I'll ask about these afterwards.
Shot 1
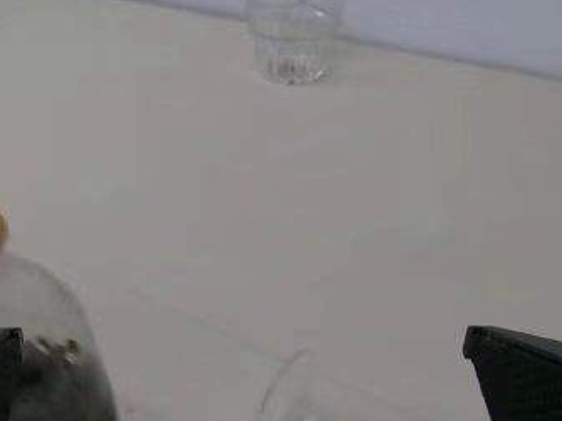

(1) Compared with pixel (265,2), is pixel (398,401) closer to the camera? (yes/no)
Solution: yes
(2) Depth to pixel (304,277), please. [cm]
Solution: about 40.1 cm
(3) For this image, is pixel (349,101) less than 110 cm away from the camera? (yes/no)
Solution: yes
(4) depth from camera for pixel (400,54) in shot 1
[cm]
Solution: about 66.2 cm
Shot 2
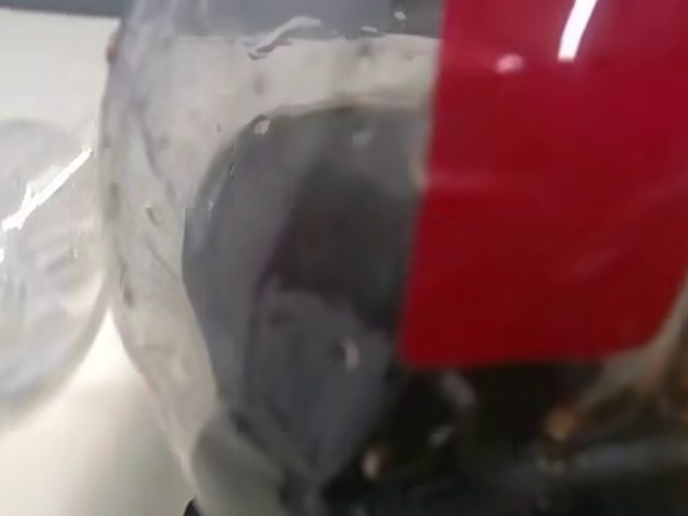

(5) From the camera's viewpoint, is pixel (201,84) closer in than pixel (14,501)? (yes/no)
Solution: no
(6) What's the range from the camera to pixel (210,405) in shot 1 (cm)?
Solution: about 31.7 cm
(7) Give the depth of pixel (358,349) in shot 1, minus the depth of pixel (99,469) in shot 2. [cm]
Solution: 16.5 cm
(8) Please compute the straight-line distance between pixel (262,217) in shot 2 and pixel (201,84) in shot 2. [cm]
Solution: about 5.3 cm
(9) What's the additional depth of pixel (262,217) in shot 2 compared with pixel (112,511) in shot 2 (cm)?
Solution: about 3.6 cm
